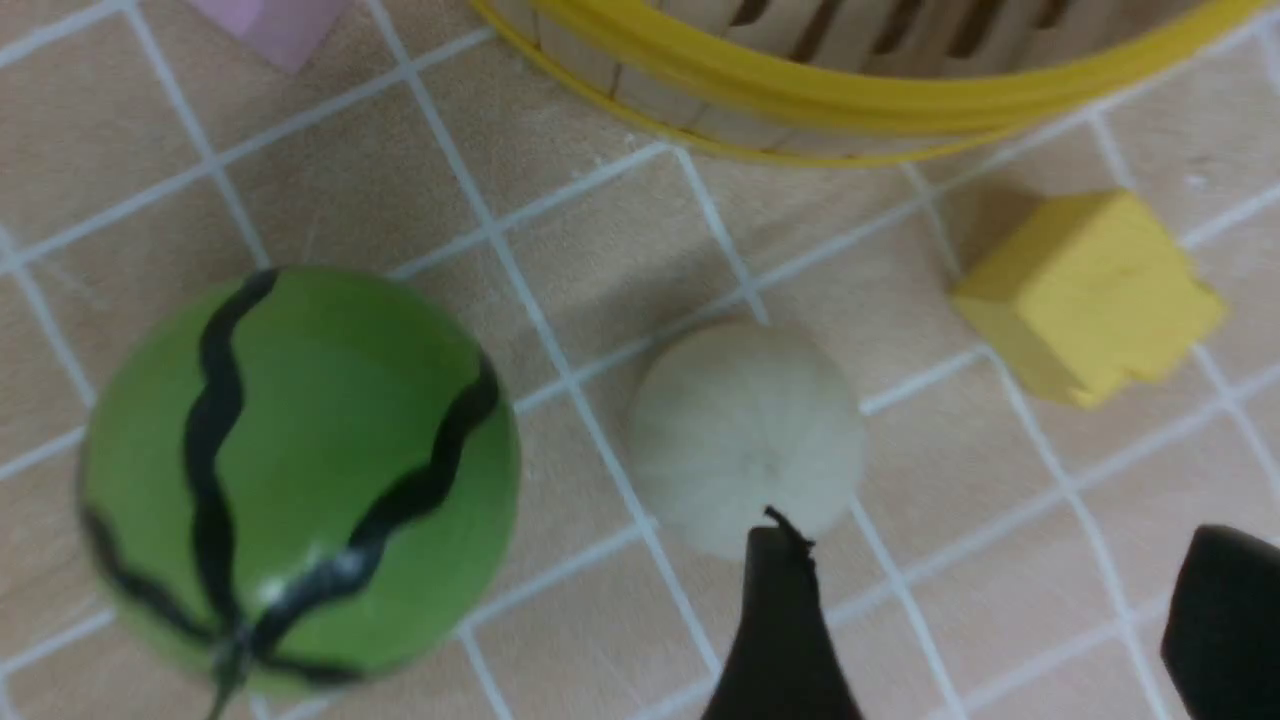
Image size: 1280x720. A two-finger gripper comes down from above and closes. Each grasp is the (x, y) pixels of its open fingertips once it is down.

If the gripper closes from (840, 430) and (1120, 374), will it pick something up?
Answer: No

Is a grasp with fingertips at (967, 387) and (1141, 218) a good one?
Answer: Yes

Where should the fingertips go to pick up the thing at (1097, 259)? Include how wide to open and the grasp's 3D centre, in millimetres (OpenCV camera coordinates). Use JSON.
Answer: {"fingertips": [[1028, 174], [1084, 424]], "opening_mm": 61, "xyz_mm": [97, -17, 213]}

